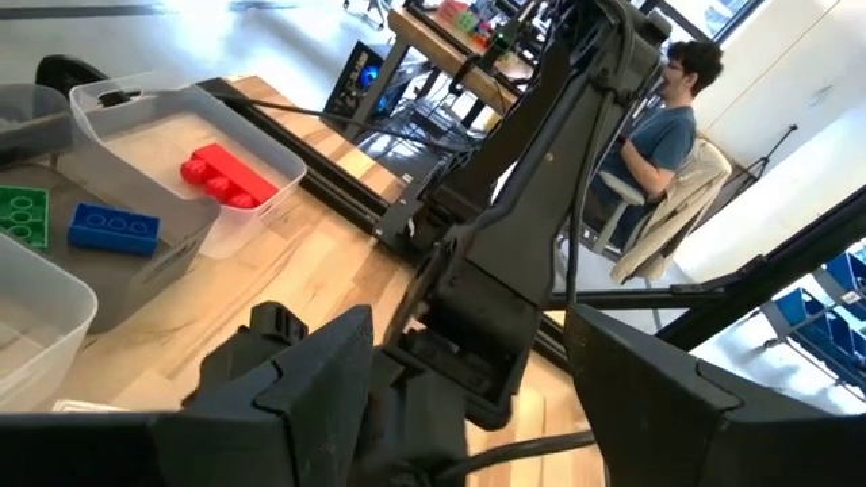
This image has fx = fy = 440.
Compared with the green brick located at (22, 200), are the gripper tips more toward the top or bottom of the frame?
Bottom
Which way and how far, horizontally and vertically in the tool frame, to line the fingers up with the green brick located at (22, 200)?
Left: 35.6 cm and down: 3.1 cm
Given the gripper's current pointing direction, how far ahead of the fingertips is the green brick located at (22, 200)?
Approx. 25.6 cm
